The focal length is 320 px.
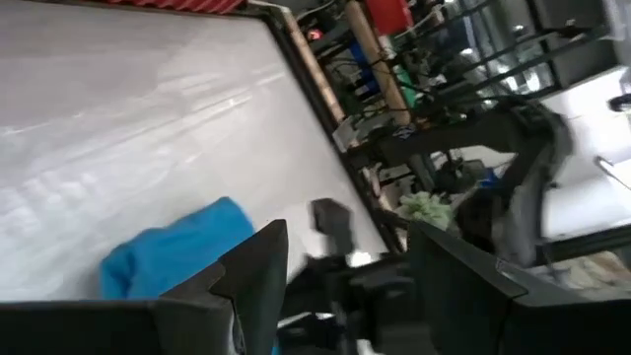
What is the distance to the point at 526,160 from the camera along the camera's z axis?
0.405m

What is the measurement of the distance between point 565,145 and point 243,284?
542mm

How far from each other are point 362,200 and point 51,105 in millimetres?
688

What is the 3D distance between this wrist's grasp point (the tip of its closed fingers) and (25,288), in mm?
234

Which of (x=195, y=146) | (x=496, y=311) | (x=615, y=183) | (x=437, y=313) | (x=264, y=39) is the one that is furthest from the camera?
(x=615, y=183)

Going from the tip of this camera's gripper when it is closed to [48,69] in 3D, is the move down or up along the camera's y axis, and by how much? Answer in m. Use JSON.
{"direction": "up", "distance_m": 0.115}

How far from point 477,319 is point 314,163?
0.623 m

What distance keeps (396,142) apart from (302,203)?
9.91 inches

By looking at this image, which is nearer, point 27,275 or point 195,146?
point 27,275

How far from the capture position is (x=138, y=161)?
0.317 m

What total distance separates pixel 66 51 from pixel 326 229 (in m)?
0.287

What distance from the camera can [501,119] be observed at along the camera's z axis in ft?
1.572

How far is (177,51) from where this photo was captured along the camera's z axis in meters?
0.425

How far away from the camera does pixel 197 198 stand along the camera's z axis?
14.47 inches

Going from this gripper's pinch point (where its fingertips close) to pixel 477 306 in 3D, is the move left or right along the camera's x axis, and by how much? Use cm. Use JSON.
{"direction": "right", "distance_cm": 2.3}

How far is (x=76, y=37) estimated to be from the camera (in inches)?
11.94

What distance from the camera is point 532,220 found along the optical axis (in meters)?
0.388

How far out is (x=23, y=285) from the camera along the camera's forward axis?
0.210 m

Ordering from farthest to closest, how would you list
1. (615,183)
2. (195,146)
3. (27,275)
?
1. (615,183)
2. (195,146)
3. (27,275)

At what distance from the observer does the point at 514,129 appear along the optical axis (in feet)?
1.517

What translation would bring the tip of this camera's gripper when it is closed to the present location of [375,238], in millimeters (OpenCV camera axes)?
(139, 131, 729)

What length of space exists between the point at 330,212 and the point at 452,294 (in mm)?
198

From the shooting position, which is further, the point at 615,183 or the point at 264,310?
the point at 615,183

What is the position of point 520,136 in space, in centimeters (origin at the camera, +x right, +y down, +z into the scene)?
(29.0, -6.4, 45.4)

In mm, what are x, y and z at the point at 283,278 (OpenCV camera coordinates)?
(-10, 29, 95)

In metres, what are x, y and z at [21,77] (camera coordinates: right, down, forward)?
(-0.236, -0.082, 0.251)

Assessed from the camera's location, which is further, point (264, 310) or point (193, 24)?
point (193, 24)
